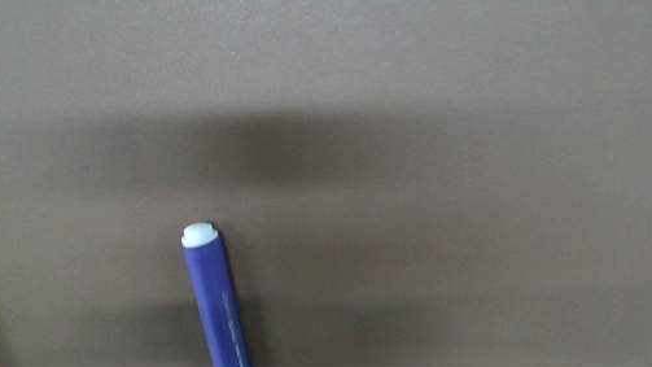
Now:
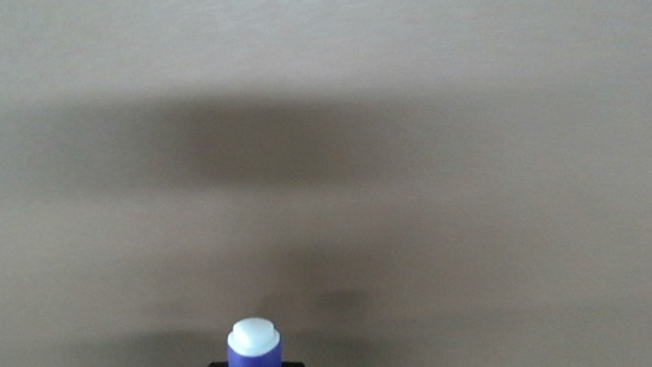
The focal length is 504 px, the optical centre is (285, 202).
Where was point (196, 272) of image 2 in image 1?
[225, 186]
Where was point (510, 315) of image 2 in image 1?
[484, 230]
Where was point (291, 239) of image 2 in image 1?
[304, 158]
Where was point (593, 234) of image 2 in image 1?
[554, 161]
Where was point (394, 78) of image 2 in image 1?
[392, 25]
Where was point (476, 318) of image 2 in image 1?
[456, 232]
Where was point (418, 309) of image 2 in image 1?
[408, 222]
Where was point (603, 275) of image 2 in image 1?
[562, 197]
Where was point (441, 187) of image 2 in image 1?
[428, 117]
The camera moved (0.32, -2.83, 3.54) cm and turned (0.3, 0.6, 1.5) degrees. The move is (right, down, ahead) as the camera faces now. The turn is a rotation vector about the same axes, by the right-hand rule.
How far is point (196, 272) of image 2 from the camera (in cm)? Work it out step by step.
In image 1: (225, 186)
Lens distortion: small
With the camera's turn undone = (225, 186) rotated by (-0.3, -0.6, -1.5) degrees = (219, 190)
Shift in y = 190 − 272 = -82 px
Pixels from centre = 190 − 202 = -12 px
Depth = (focal length × move down − pixels from centre × move ahead) ÷ shift = (504 × (-2.83) − (-12) × 3.54) ÷ (-82) = (-1426.32 − (-42.48)) ÷ (-82) = -1383.84 ÷ (-82) = 16.9 cm
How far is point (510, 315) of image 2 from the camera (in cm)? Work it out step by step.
In image 1: (484, 230)
Lens distortion: small
With the camera's turn undone = (484, 230) rotated by (-0.3, -0.6, -1.5) degrees = (479, 227)
Shift in y = 227 − 315 = -88 px
Pixels from centre = 227 − 202 = 25 px
Depth = (focal length × move down − pixels from centre × move ahead) ÷ shift = (504 × (-2.83) − 25 × 3.54) ÷ (-88) = (-1426.32 − 88.5) ÷ (-88) = -1514.82 ÷ (-88) = 17.2 cm
